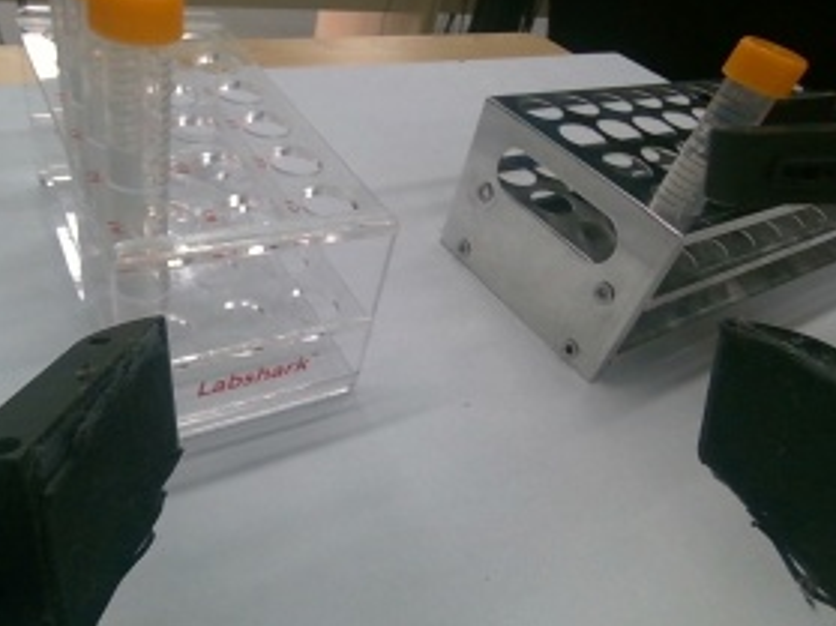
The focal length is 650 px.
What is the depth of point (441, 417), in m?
0.23
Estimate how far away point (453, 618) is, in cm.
18.0
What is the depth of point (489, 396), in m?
0.24
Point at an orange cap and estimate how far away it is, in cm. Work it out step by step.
Pixel: (765, 67)
Edges: (734, 51), (796, 82)
Size in the image = √((796 − 734)² + (82 − 51)²) = 69 px
True size ≈ 2.0 cm
Distance = focal length × true size / size in the image = 650 × 2.0 / 69 = 18.8 cm
